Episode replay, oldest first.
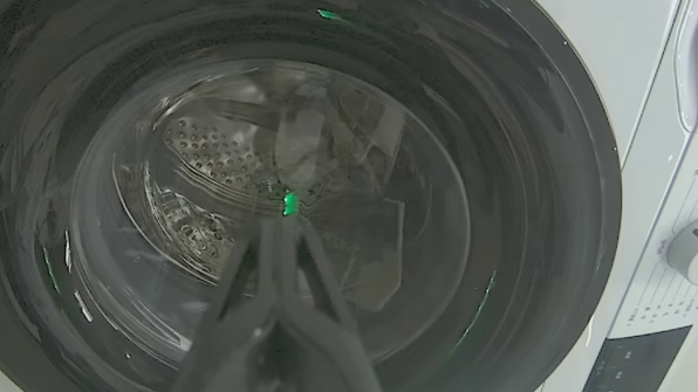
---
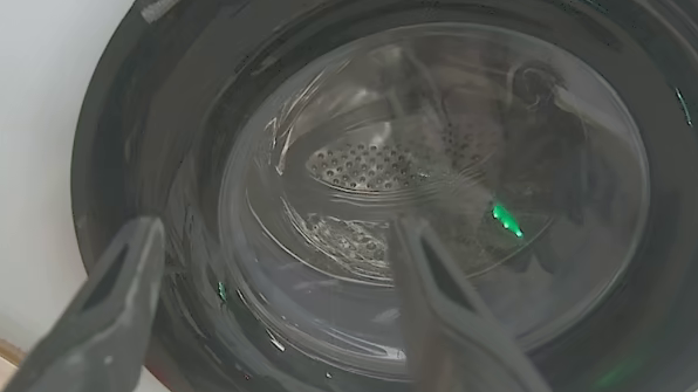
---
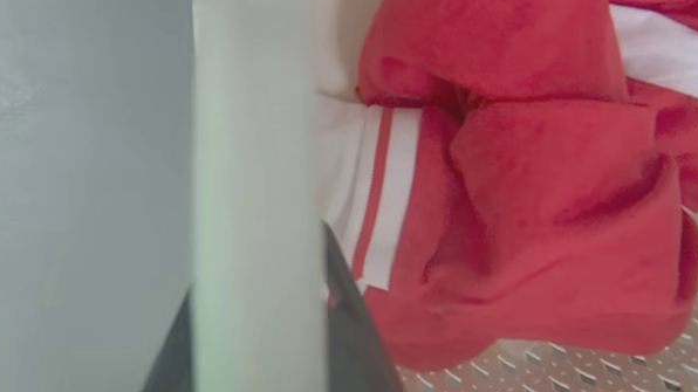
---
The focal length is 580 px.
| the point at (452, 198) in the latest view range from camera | 17.9 centimetres |
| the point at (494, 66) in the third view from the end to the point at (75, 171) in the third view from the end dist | 29.5 centimetres |
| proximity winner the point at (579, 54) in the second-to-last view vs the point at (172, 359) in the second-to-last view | The point at (579, 54) in the second-to-last view |
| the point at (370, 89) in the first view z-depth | 38.2 centimetres |
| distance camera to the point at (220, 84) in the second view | 35.6 centimetres |
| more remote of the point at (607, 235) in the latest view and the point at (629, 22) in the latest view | The point at (629, 22) in the latest view |
